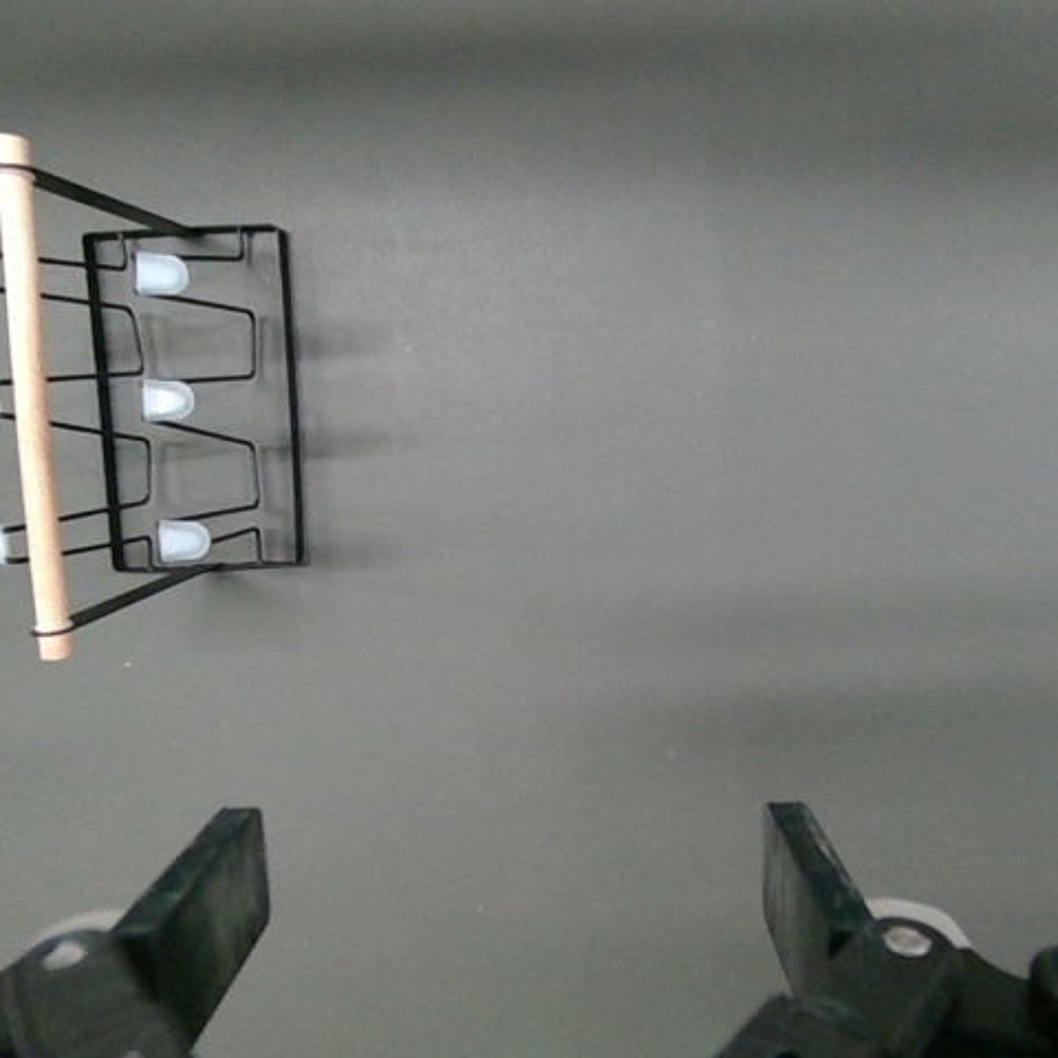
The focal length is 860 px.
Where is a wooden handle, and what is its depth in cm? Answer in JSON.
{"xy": [7, 148], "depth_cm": 38.9}
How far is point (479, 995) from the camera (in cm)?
63.8
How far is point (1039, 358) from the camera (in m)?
0.557
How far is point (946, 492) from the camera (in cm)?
57.2
